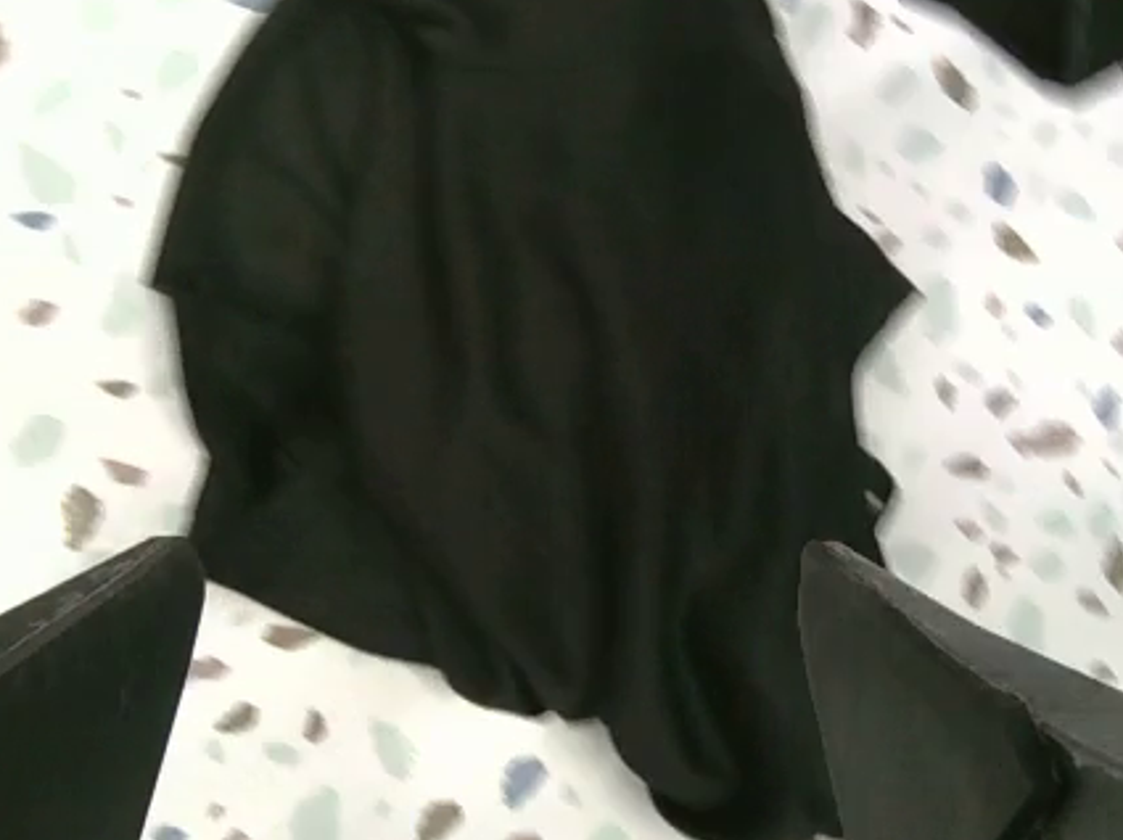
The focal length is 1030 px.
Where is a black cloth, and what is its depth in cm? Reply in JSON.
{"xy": [516, 276], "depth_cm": 32.3}
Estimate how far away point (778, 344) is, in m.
0.344
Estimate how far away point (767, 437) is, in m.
0.341
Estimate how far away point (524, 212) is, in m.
0.325
